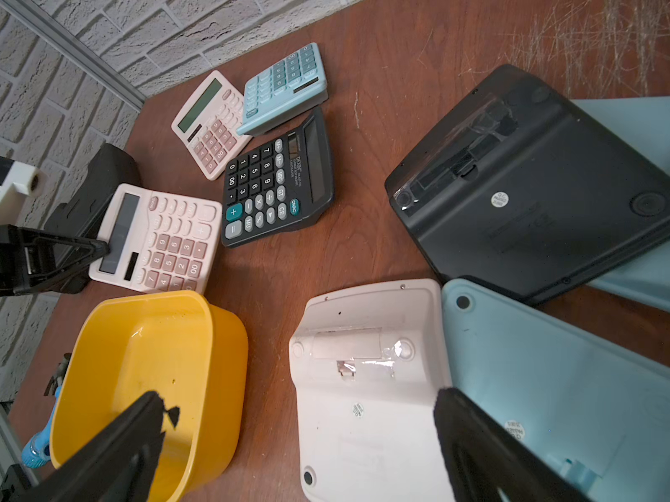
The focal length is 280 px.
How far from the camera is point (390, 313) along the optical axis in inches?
7.90

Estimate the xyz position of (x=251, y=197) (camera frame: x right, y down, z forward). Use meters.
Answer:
(-0.100, -0.058, 0.319)

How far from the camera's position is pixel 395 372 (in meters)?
0.178

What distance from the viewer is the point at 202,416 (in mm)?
212

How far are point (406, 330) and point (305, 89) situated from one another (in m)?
0.282

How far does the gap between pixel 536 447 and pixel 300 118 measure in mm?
356

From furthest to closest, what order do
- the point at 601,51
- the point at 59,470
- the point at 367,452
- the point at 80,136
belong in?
the point at 80,136 → the point at 601,51 → the point at 367,452 → the point at 59,470

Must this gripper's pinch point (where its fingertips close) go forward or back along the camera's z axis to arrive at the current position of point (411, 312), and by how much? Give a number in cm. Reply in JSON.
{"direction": "forward", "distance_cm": 9.7}

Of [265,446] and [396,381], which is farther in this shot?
[265,446]

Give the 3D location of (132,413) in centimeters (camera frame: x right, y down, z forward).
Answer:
(-5.9, 4.4, 7.6)

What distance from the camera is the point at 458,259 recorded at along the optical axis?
20.4 cm

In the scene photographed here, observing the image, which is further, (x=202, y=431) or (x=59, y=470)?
(x=202, y=431)

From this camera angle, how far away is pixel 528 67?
25.8cm

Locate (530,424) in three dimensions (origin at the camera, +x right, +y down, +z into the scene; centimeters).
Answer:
(9.9, 8.3, 15.9)

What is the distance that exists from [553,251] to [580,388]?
2.63 inches

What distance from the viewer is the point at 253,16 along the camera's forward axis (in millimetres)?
469

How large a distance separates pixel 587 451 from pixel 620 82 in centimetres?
23.0

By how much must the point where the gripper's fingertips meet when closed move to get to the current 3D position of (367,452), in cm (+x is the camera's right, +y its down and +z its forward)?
(3.1, 7.3, 9.3)

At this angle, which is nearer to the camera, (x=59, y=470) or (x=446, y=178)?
(x=59, y=470)

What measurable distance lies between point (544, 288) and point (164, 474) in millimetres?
341

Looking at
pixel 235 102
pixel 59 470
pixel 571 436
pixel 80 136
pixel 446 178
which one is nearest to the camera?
pixel 59 470

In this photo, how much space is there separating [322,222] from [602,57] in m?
0.247

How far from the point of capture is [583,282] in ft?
0.567

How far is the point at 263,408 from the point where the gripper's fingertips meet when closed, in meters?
0.192

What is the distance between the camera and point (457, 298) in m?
0.192

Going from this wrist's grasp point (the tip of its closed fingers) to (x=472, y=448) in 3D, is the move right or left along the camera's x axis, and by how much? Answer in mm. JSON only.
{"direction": "right", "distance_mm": 50}

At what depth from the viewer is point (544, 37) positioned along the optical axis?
0.855 ft
